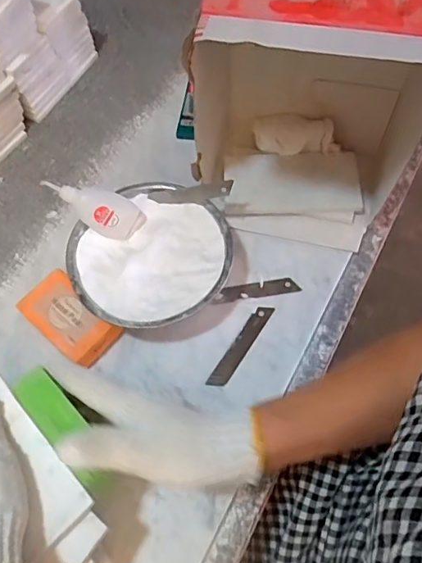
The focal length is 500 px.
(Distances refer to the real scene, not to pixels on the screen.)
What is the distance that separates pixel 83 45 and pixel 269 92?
311 millimetres

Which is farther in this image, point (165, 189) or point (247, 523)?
point (165, 189)

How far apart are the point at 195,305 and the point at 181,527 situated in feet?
0.61

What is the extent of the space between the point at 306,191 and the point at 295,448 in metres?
0.30

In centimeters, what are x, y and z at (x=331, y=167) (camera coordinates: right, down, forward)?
(13.7, -13.2, 57.1)

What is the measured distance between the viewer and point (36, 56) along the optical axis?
61.2 centimetres

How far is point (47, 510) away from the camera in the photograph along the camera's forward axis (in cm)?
35.8

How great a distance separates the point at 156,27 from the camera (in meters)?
0.77

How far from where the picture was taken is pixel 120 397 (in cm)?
37.9

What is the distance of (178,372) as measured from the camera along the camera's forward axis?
1.611 feet

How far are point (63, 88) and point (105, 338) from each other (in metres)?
0.39

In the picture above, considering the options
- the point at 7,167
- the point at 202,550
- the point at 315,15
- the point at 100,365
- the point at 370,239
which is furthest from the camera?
the point at 7,167

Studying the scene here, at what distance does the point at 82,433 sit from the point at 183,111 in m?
0.43

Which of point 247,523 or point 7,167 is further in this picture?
point 7,167

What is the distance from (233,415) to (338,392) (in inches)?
4.89

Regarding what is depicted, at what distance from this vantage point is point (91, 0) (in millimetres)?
759

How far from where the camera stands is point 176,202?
20.70 inches

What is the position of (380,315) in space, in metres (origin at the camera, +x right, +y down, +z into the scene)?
(0.472, 0.089, 1.437)

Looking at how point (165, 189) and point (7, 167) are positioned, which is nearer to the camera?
point (165, 189)

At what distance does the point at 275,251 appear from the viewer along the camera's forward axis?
1.801 ft

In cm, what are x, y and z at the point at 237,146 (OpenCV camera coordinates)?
(3.0, -16.5, 59.2)

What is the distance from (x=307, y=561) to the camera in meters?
0.48

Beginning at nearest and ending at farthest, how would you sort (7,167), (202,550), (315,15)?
(315,15)
(202,550)
(7,167)
